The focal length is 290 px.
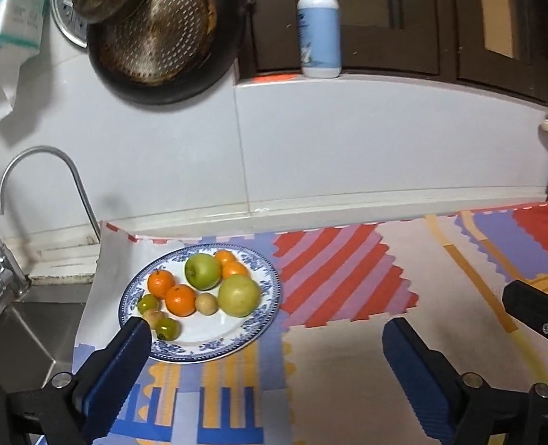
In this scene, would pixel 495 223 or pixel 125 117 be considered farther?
pixel 495 223

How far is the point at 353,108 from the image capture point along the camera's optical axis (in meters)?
0.39

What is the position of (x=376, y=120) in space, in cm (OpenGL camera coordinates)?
(15.1, 15.2, -39.5)

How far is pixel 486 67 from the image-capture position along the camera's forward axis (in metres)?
0.40

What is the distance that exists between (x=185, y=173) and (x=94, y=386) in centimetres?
38.7

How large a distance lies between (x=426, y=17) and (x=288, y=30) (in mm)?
251

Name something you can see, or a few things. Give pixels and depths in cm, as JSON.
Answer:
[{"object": "pump bottle", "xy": [319, 26], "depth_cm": 32.8}, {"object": "blue-and-white plate", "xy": [223, 345], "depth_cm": 27.9}]

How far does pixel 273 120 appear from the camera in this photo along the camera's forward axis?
389 mm

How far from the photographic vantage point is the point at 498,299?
11.68 inches

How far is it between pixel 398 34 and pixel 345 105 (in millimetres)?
185

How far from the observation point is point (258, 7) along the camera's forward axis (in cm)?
35.6

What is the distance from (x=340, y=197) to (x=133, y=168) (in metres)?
0.33

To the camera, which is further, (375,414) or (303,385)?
(303,385)

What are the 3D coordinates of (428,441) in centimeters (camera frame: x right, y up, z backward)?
(13.6, -18.6, -17.1)

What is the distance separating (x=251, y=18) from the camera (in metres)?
0.36

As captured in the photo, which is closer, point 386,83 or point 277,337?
point 277,337

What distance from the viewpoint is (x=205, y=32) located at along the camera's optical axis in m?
0.28

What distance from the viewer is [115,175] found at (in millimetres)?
409
